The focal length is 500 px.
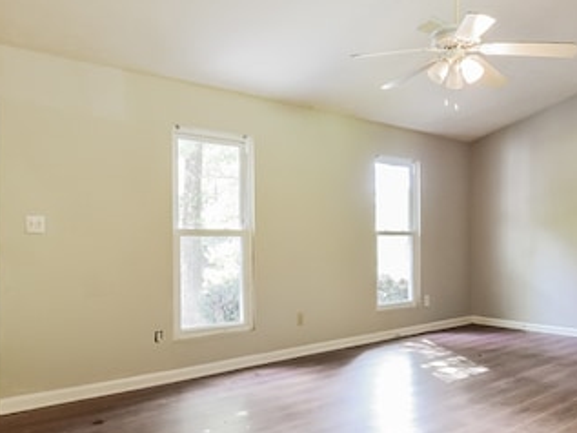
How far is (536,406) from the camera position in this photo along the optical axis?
10.4ft

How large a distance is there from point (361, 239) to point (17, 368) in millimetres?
3425

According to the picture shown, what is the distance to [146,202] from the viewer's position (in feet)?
13.4

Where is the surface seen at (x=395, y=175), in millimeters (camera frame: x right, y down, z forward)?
(1329, -479, 6088)

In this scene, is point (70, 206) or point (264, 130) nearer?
point (70, 206)

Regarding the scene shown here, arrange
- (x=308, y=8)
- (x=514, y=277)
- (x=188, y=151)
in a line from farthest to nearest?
(x=514, y=277)
(x=188, y=151)
(x=308, y=8)

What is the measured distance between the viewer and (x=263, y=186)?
15.5 ft

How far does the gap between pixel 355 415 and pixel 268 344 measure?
1.69 metres

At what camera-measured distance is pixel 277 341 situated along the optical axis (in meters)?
4.75

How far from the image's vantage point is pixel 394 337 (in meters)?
5.66

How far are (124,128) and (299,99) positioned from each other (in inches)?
66.3

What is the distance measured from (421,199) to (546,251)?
1.63 metres

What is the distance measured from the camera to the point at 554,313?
571cm

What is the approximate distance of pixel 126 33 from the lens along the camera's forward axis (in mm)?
3574

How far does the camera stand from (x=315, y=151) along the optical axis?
5.18 m

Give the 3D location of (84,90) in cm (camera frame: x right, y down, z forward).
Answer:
(-146, -90, 386)

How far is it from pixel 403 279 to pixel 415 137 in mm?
1760

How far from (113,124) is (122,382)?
1.97m

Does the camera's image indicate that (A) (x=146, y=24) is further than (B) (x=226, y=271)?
No

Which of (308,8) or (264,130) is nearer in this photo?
(308,8)

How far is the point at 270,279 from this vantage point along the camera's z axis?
473cm

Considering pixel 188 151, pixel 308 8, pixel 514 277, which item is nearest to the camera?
pixel 308 8

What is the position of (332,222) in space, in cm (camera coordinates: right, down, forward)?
(48, 8, 525)
